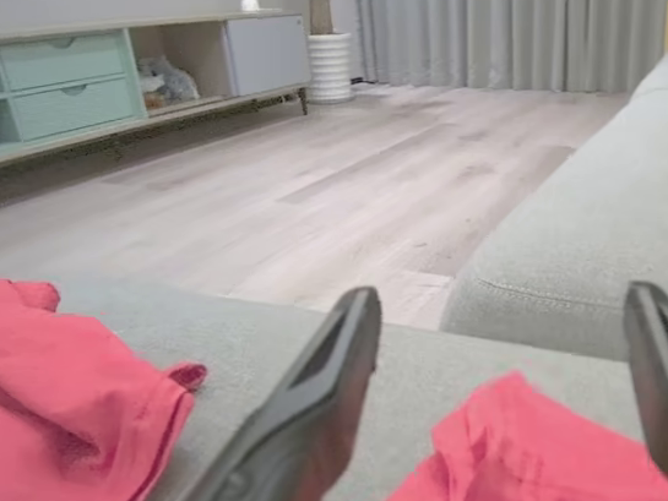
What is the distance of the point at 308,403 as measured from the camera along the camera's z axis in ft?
0.271

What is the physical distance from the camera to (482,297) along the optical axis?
565mm

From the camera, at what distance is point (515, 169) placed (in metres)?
1.981

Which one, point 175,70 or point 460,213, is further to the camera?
point 175,70

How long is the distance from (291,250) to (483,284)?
102.1 centimetres

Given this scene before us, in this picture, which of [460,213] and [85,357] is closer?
[85,357]

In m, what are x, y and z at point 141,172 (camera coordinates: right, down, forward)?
(-0.648, -0.274, 2.354)

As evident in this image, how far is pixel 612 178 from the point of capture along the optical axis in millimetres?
691

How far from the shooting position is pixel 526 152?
7.147 ft

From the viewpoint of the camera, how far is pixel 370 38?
390.7cm

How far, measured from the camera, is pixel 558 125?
2.519m

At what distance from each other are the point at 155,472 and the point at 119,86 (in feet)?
7.357

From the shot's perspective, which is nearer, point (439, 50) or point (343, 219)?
point (343, 219)

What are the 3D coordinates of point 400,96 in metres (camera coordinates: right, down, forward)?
(0.378, -0.890, 3.512)

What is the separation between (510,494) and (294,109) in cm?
321.5

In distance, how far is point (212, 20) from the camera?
8.502 feet

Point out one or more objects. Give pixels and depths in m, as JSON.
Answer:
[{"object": "low cabinet", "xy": [16, 97], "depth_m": 2.080}]

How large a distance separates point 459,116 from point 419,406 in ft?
8.925
